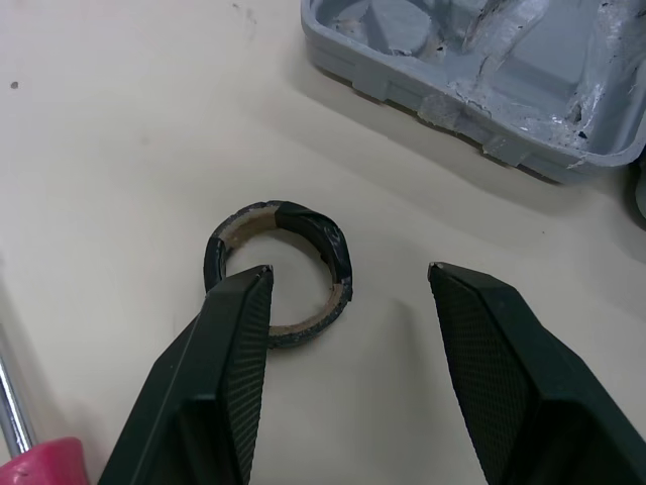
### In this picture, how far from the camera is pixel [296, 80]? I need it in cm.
It's roughly 15.0 cm from the lens.

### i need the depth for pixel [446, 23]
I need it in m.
0.146 m from the camera.

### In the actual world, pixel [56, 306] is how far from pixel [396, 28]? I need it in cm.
~14.7 cm

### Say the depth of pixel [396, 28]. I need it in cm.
I'd estimate 14.3 cm.

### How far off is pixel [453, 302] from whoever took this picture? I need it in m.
0.088 m.

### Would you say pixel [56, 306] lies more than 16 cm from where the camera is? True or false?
false

